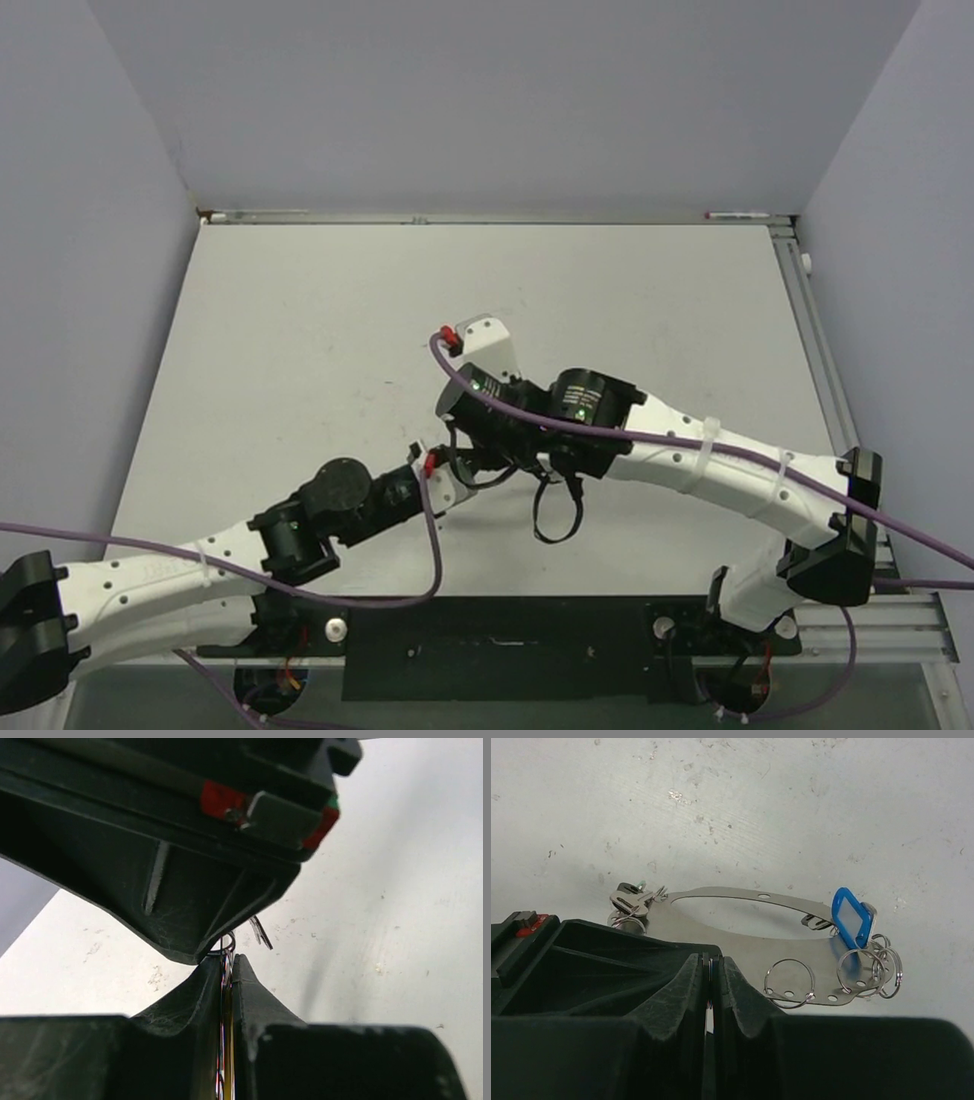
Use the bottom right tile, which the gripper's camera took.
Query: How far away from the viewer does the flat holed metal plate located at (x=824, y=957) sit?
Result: Around 19.1 centimetres
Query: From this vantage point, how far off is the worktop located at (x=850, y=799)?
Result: Around 35.7 centimetres
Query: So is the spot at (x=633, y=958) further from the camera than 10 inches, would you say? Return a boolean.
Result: False
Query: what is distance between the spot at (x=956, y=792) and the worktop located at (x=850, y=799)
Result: Around 11.4 centimetres
